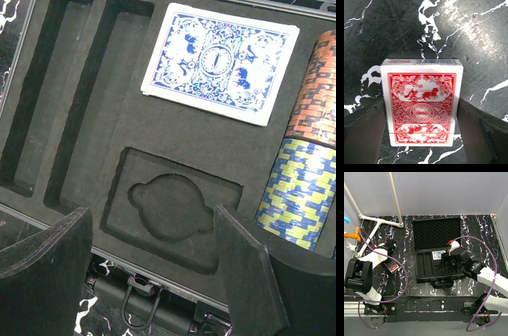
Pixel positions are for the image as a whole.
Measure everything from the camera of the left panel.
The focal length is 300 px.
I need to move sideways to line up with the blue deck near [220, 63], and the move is 4.6 centimetres right.
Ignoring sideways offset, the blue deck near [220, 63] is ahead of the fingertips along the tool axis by 10.3 centimetres.
